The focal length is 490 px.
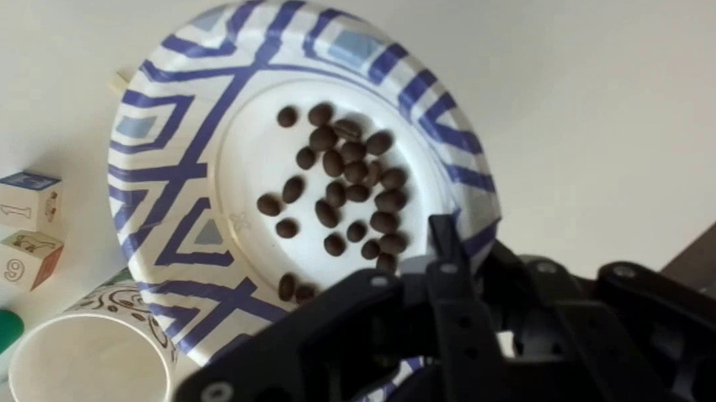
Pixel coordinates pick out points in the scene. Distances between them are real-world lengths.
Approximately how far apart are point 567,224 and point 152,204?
12.98 inches

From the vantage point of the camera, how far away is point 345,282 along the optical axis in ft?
0.397

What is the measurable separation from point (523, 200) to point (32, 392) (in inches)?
14.22

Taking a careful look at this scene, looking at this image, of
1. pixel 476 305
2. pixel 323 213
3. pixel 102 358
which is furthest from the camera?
pixel 102 358

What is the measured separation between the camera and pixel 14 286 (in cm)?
35.3

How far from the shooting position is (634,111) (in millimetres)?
383

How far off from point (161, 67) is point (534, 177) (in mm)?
306

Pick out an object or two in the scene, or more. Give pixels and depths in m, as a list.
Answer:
- beans (353, 173): 0.202 m
- bowl (164, 227): 0.208 m

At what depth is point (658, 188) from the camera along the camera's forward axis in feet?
1.323

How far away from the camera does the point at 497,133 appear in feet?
1.246

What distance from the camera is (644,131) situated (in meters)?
0.388

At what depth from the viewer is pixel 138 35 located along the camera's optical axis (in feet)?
1.119

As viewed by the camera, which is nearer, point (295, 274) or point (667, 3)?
point (295, 274)

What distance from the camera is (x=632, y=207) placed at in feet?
1.333

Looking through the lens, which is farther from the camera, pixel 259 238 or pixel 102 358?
pixel 102 358

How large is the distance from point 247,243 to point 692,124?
36.6 centimetres

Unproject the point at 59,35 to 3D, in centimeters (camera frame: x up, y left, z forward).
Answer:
(11.3, 20.3, 33.8)

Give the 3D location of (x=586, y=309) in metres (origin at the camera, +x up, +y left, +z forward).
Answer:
(-0.023, -0.048, 0.102)
